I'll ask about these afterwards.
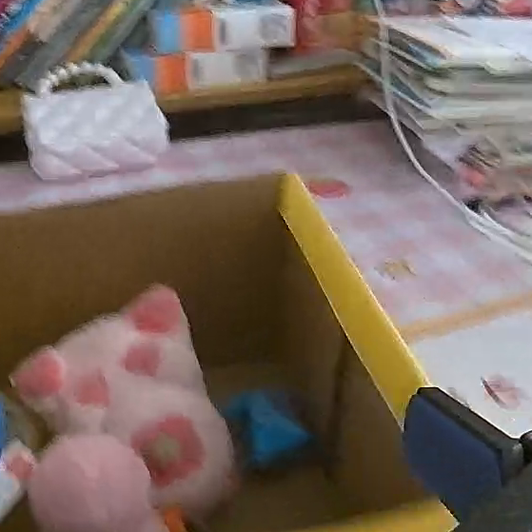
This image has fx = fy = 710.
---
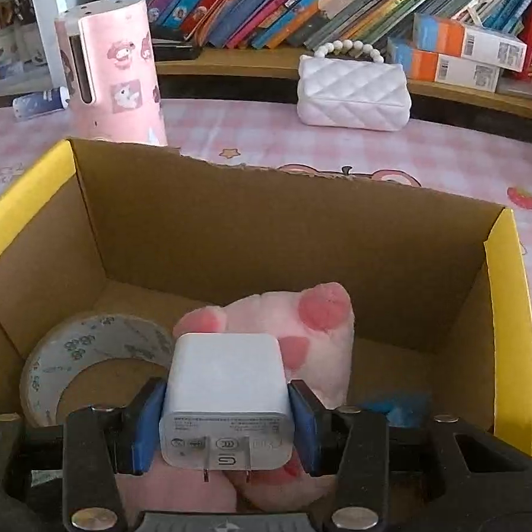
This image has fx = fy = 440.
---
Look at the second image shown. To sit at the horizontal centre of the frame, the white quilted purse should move left.
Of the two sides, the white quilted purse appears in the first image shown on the left.
